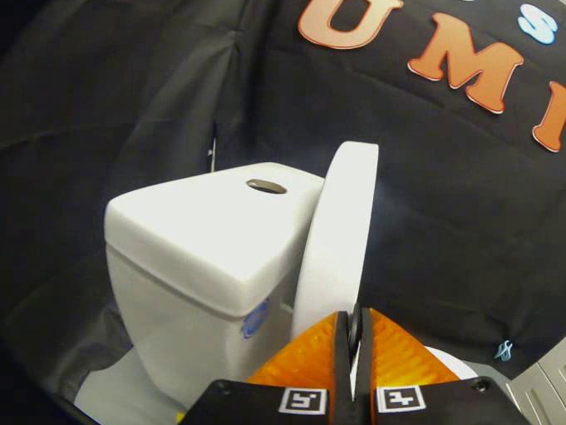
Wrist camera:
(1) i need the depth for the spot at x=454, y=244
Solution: 90.5 centimetres
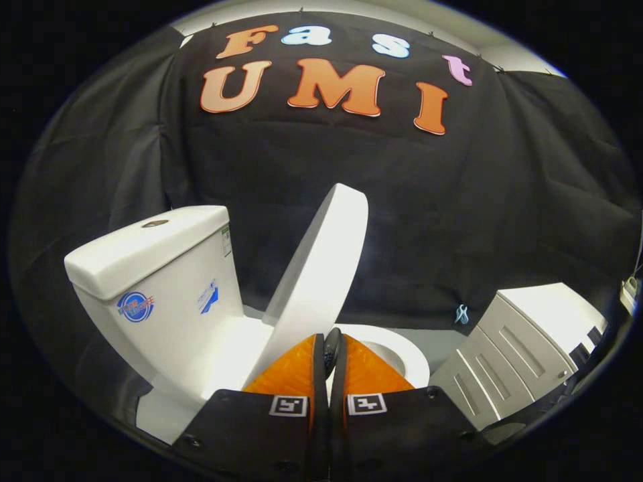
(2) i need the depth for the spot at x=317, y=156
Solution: 87.2 centimetres
